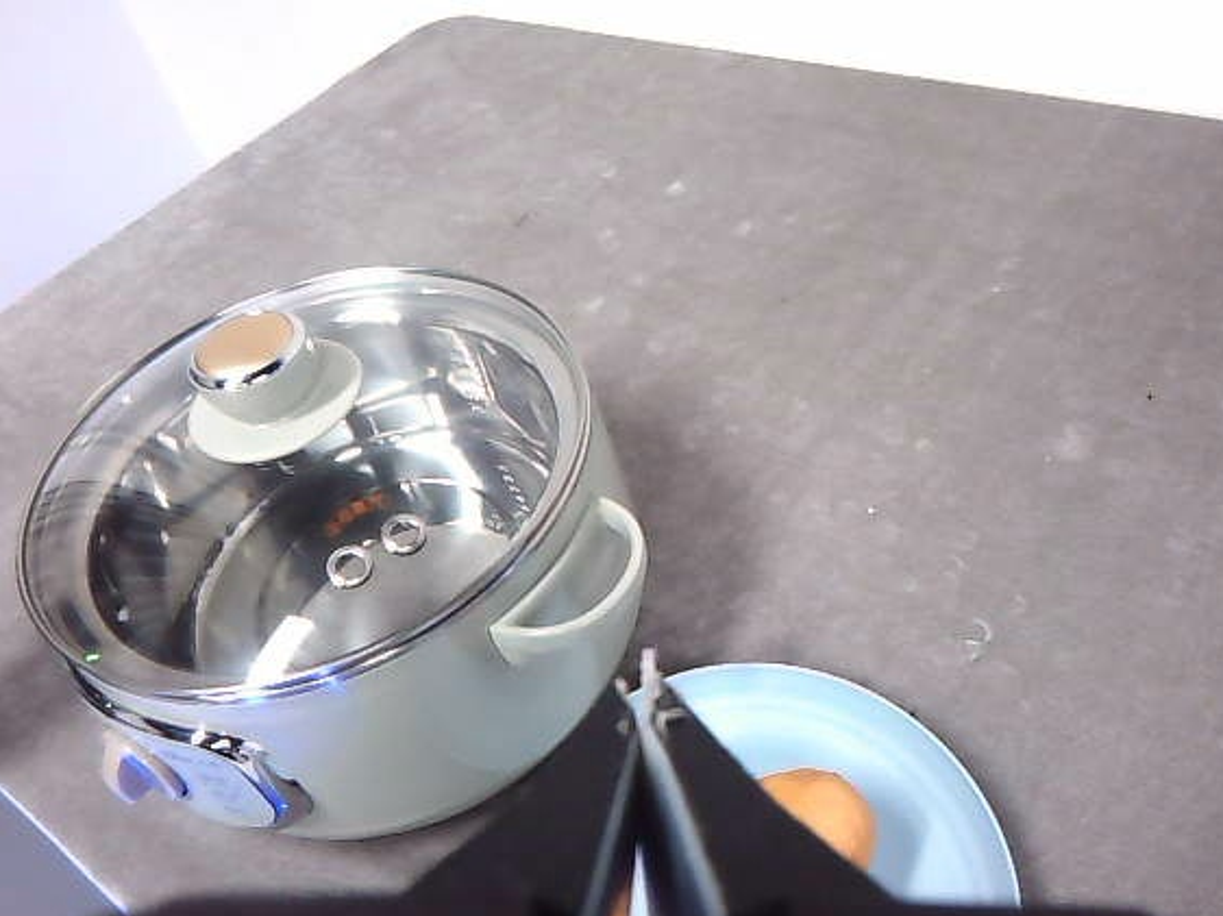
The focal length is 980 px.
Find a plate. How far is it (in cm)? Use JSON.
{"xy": [919, 786], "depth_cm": 40.6}
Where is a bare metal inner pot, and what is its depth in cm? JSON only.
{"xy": [257, 547], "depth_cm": 50.0}
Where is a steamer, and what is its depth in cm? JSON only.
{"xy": [397, 697], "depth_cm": 35.2}
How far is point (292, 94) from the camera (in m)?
1.291
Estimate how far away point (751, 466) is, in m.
0.548
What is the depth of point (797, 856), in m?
0.086
